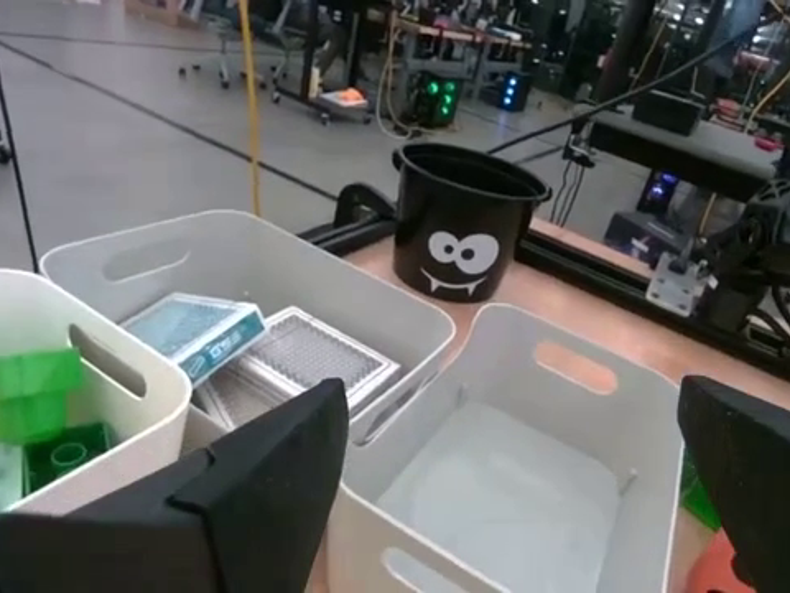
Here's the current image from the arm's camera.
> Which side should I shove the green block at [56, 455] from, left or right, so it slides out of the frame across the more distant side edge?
Left.
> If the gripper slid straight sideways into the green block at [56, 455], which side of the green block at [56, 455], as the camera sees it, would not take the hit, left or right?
Left.
